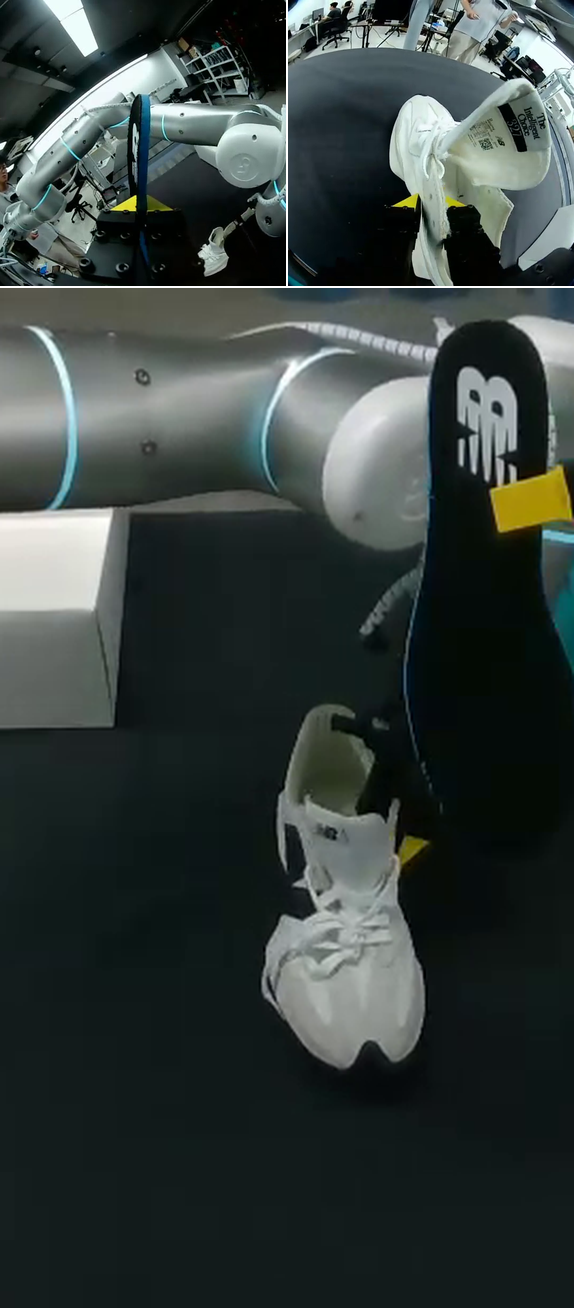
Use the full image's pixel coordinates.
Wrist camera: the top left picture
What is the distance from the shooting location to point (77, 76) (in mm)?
4125

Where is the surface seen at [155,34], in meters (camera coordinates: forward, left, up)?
(4.035, -0.464, 4.133)

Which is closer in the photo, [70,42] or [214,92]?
[70,42]

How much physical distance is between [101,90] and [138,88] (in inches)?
51.73

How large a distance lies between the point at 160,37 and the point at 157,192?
5.43 metres

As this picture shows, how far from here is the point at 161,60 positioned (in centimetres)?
445.1

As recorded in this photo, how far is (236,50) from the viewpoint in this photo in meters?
1.88

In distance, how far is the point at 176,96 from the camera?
3.72 meters

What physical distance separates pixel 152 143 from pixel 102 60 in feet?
13.60

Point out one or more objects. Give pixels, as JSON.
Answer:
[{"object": "insole", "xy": [138, 154]}]

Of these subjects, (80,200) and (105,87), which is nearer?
(80,200)

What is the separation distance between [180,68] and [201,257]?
529.1 cm

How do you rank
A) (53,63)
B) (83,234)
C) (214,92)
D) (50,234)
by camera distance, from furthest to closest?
(214,92) → (53,63) → (83,234) → (50,234)

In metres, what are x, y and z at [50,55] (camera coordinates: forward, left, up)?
(2.114, 2.061, 1.968)

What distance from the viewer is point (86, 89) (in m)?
4.25

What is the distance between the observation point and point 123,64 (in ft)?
13.95

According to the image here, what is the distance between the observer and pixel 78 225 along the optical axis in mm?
2340

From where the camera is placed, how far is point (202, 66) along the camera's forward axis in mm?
3941
